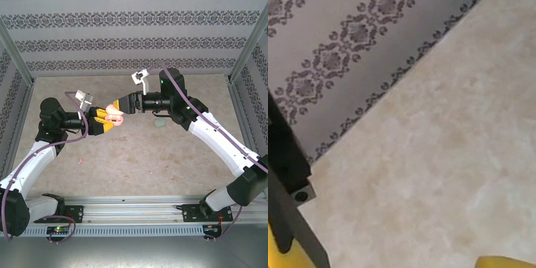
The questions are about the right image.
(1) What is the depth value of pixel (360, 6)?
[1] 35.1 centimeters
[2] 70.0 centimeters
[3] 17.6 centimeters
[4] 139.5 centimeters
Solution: [2] 70.0 centimeters
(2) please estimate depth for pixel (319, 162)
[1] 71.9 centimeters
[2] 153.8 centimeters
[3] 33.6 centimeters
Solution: [1] 71.9 centimeters
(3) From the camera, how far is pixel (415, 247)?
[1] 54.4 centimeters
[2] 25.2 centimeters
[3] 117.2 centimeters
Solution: [1] 54.4 centimeters
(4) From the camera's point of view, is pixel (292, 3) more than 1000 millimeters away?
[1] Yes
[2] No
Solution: [2] No
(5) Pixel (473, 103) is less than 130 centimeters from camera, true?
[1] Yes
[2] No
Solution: [1] Yes
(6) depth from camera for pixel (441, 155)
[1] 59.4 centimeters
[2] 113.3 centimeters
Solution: [1] 59.4 centimeters
